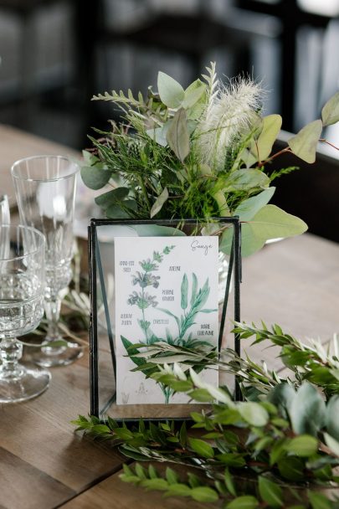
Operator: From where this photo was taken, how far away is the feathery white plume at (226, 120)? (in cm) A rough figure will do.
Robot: I'd estimate 106 cm.
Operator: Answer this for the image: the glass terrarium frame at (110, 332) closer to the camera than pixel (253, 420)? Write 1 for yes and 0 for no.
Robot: 0
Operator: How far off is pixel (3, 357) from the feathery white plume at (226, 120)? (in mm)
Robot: Estimated: 319 mm.
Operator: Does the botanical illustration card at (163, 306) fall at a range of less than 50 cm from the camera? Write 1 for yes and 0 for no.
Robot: 0
